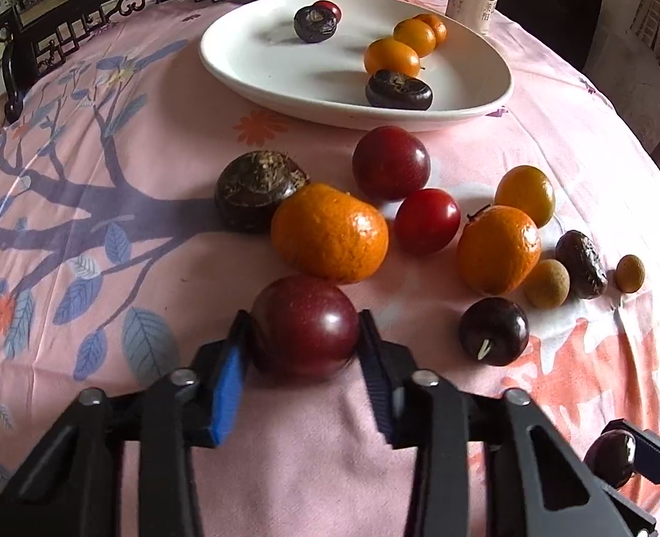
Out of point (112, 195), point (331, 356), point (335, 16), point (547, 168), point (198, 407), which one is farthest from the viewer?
point (335, 16)

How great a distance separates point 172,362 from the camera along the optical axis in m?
0.117

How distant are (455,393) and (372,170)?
10.1 cm

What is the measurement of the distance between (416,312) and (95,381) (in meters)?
0.147

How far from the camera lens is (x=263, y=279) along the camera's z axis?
137 millimetres

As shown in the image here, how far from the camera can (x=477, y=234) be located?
0.401 ft

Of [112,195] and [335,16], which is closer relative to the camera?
[112,195]

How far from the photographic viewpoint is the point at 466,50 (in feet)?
0.750

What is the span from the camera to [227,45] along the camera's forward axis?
20.3 centimetres

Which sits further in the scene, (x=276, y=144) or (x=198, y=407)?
(x=276, y=144)

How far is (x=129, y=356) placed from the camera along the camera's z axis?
0.115 metres

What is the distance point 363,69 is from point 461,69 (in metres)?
0.094

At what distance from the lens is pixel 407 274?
0.143 metres

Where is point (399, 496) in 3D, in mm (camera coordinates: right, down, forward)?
(29, 90, 99)

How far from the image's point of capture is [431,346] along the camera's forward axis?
0.129m

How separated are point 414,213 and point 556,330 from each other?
0.327 ft

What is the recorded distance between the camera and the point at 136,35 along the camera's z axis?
0.869ft

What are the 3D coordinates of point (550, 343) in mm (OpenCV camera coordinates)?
(112, 40, 130)

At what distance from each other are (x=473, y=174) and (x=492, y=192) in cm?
1.7

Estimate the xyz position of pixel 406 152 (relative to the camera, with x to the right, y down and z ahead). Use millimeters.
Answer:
(36, -52, 136)

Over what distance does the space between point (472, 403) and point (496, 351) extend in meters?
0.040

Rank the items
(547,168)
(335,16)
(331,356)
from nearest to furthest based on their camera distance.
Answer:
1. (331,356)
2. (547,168)
3. (335,16)

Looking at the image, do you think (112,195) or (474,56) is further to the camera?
(474,56)
